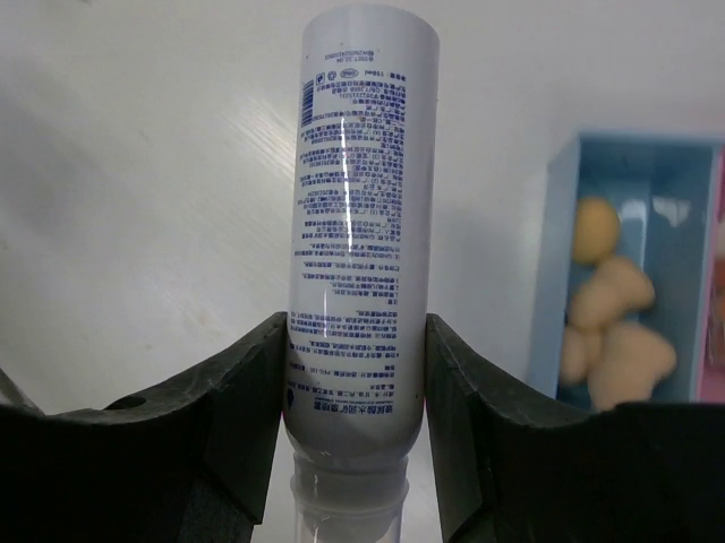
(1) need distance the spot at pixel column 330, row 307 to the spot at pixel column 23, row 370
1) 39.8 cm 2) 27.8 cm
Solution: 1
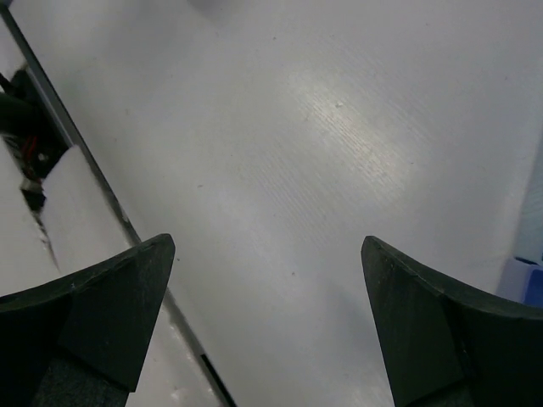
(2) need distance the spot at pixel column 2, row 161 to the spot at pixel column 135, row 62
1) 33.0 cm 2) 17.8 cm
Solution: 1
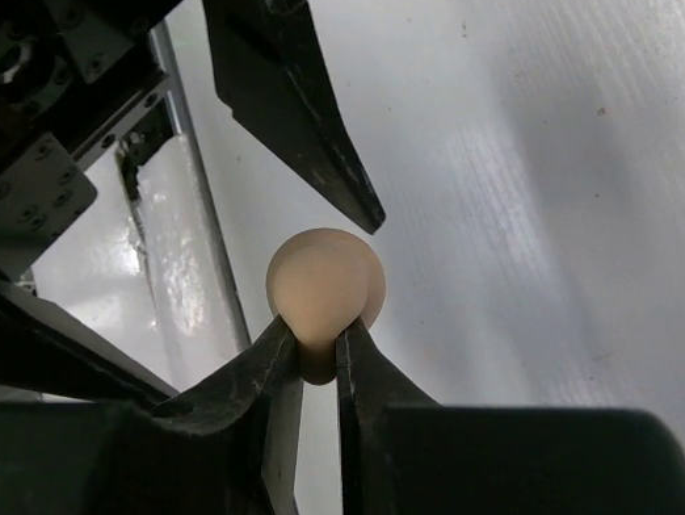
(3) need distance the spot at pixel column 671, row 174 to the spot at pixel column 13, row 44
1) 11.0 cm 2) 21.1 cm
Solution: 2
